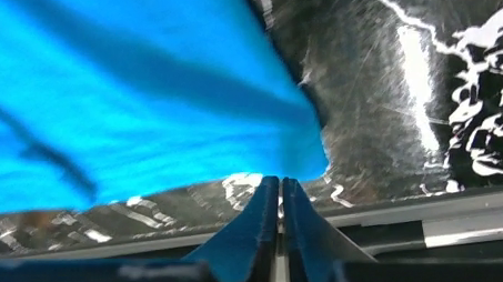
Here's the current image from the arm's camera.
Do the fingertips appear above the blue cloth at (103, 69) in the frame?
no

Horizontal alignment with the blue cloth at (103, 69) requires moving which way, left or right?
left

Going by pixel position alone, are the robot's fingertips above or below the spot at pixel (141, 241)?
above

